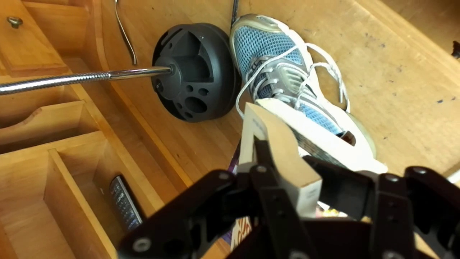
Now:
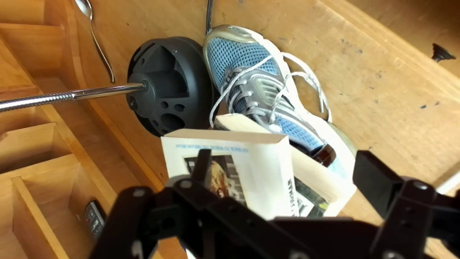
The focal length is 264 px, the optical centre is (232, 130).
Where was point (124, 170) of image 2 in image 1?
[142, 149]
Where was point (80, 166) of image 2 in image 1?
[107, 142]
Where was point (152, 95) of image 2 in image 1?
[178, 78]
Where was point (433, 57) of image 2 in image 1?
[453, 53]
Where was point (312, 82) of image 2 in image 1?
[334, 73]
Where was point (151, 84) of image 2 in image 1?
[178, 68]
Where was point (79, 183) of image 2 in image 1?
[105, 159]
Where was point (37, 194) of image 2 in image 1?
[68, 166]
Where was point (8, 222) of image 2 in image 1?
[40, 191]
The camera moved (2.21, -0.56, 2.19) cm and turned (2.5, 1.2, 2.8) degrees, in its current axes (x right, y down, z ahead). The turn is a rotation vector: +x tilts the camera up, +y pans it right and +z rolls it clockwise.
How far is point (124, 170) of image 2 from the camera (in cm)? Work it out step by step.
In image 1: (142, 149)
Lens distortion: small
Without the rotation = (142, 149) rotated by (-2.5, -1.2, -2.8) degrees = (137, 165)
Parallax in x = 137 - 124 = 13 px
Pixels from centre = 137 - 232 = -95 px
Depth = (focal length * move right - pixels from centre * move ahead) / parallax = (264 * 2.21 - (-95) * 2.19) / 13 = (583.44 - (-208.05)) / 13 = 791.49 / 13 = 60.9 cm
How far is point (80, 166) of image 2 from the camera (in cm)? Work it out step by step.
In image 1: (107, 142)
Lens distortion: small
Without the rotation = (107, 142) rotated by (-2.5, -1.2, -2.8) degrees = (101, 160)
Parallax in x = 101 - 80 = 21 px
Pixels from centre = 101 - 232 = -131 px
Depth = (focal length * move right - pixels from centre * move ahead) / parallax = (264 * 2.21 - (-131) * 2.19) / 21 = (583.44 - (-286.89)) / 21 = 870.33 / 21 = 41.4 cm
